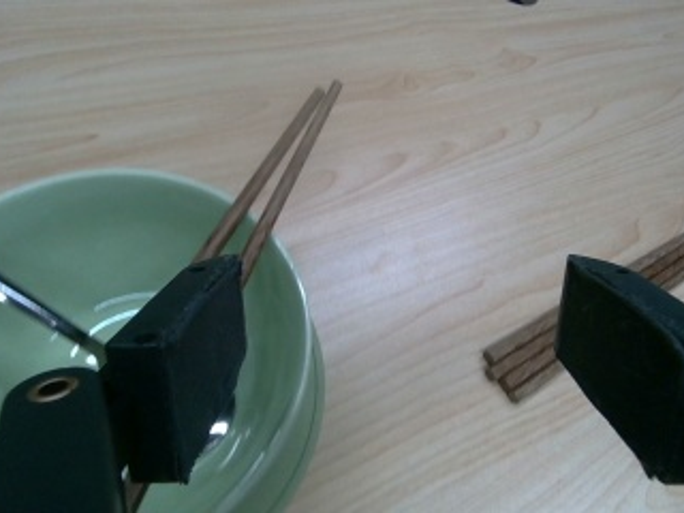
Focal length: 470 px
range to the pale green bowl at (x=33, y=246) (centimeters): 16.3
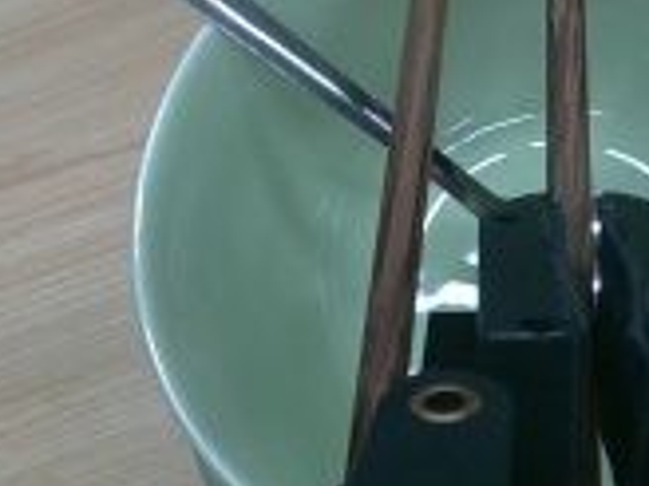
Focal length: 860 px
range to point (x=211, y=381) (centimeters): 13.3
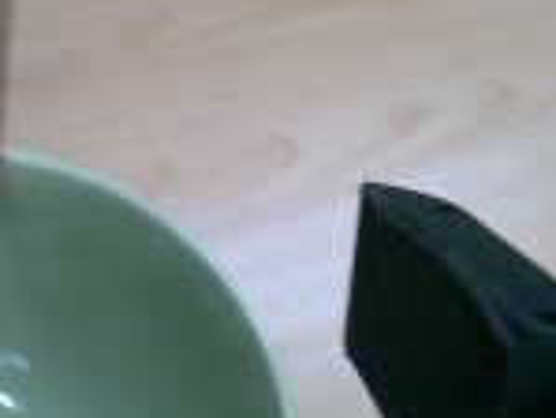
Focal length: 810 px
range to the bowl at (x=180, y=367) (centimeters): 16.7
